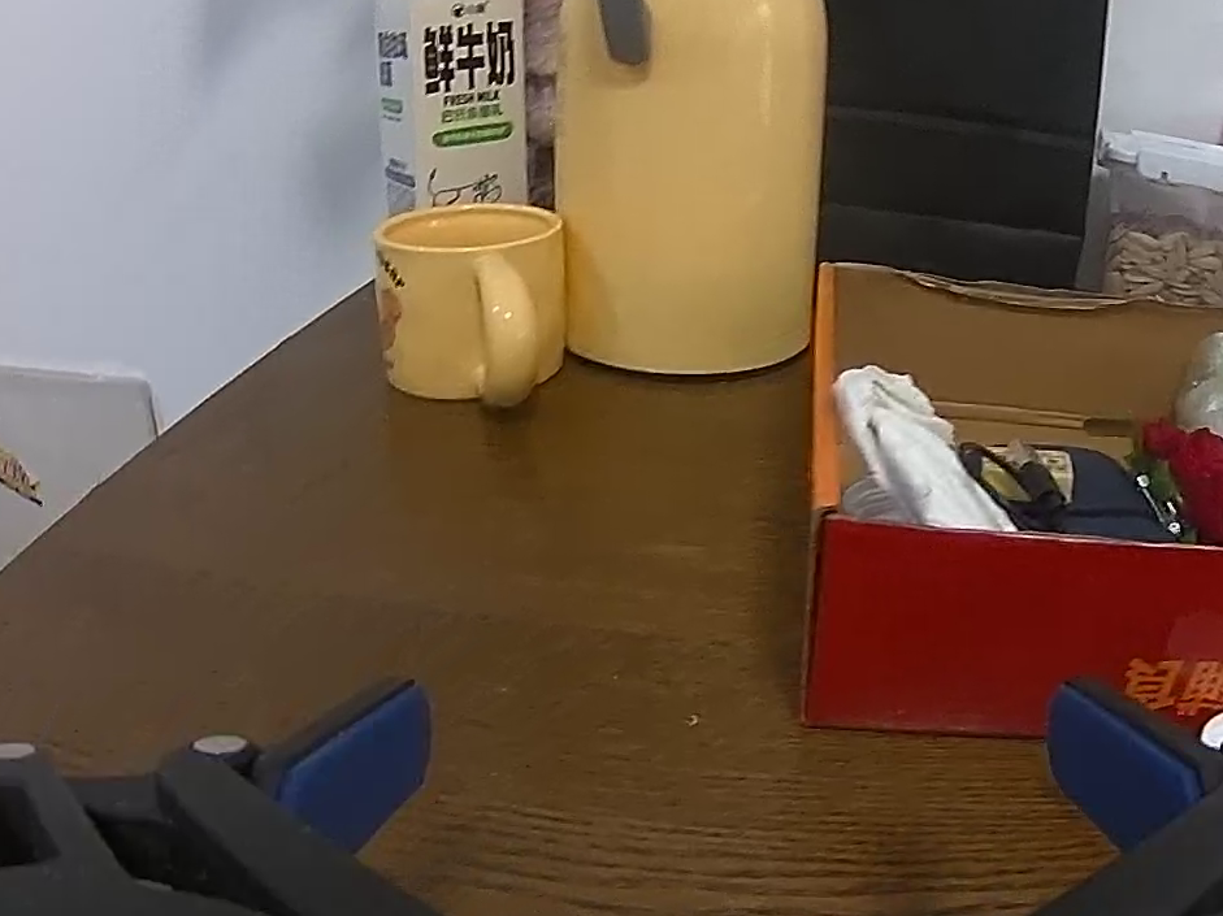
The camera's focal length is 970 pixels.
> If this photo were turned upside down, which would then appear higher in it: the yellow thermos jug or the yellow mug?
The yellow mug
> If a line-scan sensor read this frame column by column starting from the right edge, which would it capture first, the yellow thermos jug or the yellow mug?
The yellow thermos jug
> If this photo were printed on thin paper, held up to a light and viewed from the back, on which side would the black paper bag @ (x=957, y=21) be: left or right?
Left
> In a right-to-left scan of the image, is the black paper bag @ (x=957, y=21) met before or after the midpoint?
Before
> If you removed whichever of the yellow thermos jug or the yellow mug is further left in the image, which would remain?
The yellow thermos jug
